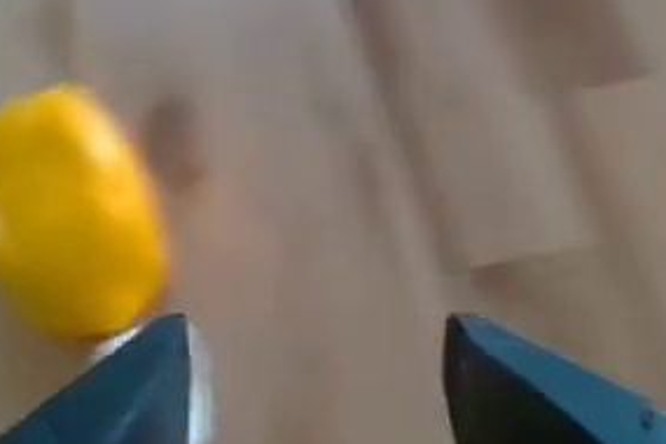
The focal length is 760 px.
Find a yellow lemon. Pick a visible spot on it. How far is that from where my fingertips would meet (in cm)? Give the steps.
Where the fingertips would meet: at (333, 347), depth ~ 10.9 cm
Yellow lemon: at (50, 171), depth ~ 17.1 cm
Ahead = object depth - fingertip depth = 17.1 - 10.9 = 6.2 cm
Right of the fingertips ~ -5.8 cm
Down from the fingertips ~ -2.9 cm
Distance = sqrt(ahead**2 + right**2 + down**2) = sqrt(6.2**2 + (-5.8)**2 + (-2.9)**2) = 9.0 cm
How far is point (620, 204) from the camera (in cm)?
21.4
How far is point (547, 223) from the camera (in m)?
0.21
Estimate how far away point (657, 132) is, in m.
0.23
